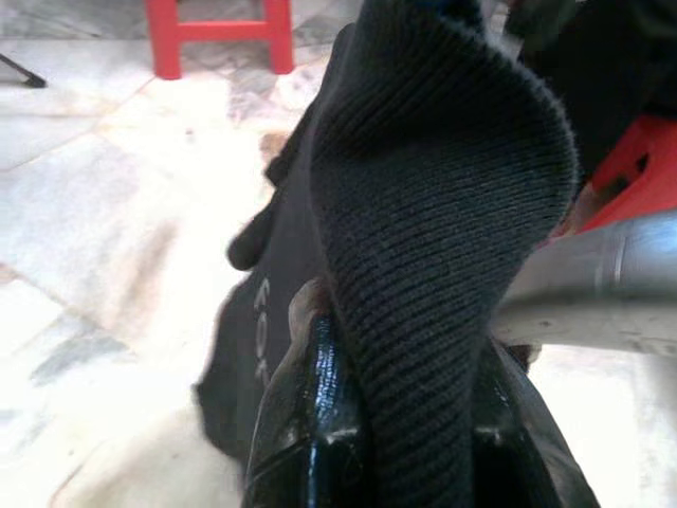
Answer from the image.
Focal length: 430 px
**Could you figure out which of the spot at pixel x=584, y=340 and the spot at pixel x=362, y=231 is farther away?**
I'd go with the spot at pixel x=584, y=340.

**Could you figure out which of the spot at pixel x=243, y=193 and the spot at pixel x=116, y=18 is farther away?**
I'd go with the spot at pixel x=116, y=18.

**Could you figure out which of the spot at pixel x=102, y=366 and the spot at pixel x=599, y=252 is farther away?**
I'd go with the spot at pixel x=102, y=366.

